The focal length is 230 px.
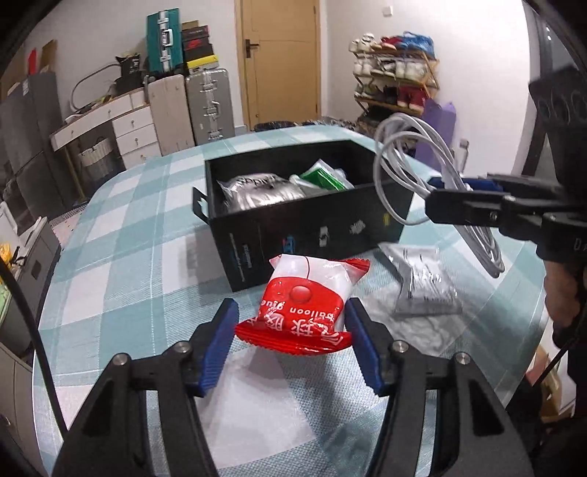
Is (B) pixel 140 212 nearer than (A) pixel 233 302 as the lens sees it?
No

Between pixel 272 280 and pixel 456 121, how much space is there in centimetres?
166.5

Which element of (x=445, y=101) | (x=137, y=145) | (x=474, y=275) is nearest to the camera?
(x=474, y=275)

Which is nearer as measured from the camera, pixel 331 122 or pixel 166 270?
pixel 166 270

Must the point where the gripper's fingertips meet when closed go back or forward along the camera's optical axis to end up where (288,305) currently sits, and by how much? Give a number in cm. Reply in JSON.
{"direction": "back", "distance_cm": 2.2}

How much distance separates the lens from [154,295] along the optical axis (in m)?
0.175

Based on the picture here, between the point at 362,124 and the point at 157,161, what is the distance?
5.481 ft

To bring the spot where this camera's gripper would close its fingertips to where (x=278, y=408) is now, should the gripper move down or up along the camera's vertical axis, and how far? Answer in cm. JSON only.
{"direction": "down", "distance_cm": 6.6}

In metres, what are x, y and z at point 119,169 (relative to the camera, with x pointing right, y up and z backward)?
(-1.524, 0.661, -1.479)

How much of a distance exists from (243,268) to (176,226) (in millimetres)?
142

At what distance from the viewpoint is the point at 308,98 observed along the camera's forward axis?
2.229m

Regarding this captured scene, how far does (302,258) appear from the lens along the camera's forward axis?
132 millimetres

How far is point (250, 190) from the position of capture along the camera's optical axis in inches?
7.42

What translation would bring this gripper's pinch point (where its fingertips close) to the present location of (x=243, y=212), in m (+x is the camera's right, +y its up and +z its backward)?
(-0.030, 0.054, -0.005)

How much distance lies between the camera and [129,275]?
0.192 m

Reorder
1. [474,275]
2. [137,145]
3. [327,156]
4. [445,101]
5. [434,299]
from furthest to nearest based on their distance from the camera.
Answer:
[137,145] > [445,101] > [327,156] > [474,275] > [434,299]

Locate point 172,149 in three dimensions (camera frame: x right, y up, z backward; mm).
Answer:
(-1001, 786, -1570)

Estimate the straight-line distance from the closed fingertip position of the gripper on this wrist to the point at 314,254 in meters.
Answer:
0.063

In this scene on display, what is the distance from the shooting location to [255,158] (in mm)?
230

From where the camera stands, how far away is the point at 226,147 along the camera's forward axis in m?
0.472

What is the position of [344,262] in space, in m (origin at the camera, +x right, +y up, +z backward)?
(0.030, -0.011, -0.129)

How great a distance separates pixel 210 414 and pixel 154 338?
0.249 feet

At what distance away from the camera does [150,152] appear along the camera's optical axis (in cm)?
148.7

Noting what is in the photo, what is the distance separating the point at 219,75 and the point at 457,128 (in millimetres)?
1779

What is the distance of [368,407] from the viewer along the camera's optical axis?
0.108 meters

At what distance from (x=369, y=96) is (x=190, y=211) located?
1731mm
